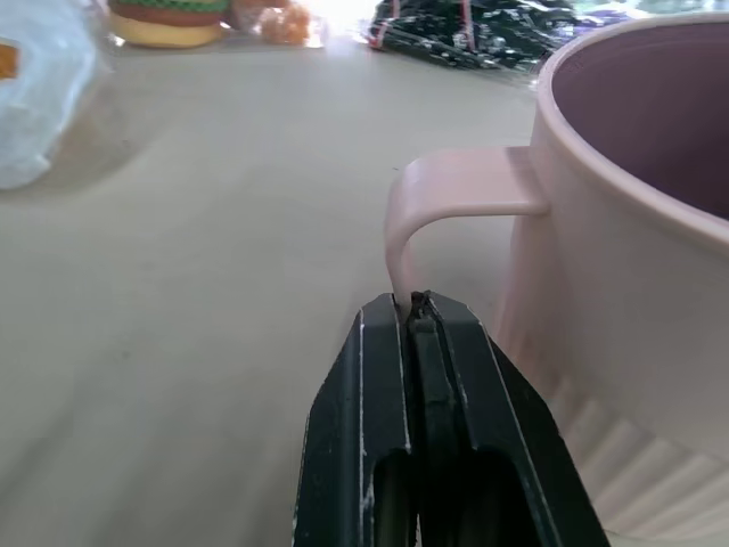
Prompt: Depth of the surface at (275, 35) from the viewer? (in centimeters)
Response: 40.5 centimeters

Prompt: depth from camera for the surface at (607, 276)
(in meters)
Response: 0.073 meters

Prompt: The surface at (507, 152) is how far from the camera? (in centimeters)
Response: 8.9 centimeters

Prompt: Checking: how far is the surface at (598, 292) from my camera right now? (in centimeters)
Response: 7.6 centimeters

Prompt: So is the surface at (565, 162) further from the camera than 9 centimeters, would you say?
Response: no

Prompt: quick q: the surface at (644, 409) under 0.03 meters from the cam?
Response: no

